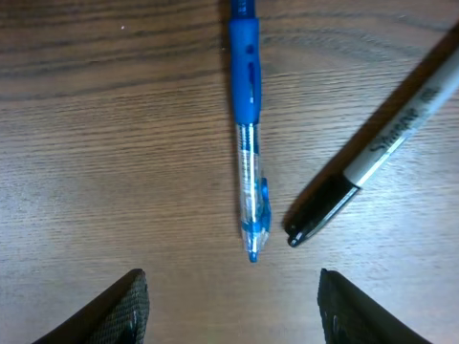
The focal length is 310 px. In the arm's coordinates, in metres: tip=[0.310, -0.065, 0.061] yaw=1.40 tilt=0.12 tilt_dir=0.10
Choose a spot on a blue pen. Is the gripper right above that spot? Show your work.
Blue pen: pixel (255, 213)
Spot straight below the gripper: (231, 166)
Error right in the image ≈ 0.013 m
Error up in the image ≈ -0.023 m
Image right, in the arm's axes = (cos(yaw), sin(yaw)) = (cos(1.40), sin(1.40)) = (0.170, 0.985)
Image up, in the arm's axes = (-sin(yaw), cos(yaw)) = (-0.985, 0.170)
Move = error right × image right + error up × image up = 0.013 × (0.170, 0.985) + (-0.023) × (-0.985, 0.170) = (0.025, 0.009) m
Goal = tip + move = (0.310, -0.065) + (0.025, 0.009) = (0.335, -0.056) m
Length of the move = √(0.025² + 0.009²) = 0.027 m
Lined up (within 0.02 m)? 0.027 ≥ 0.02, so no
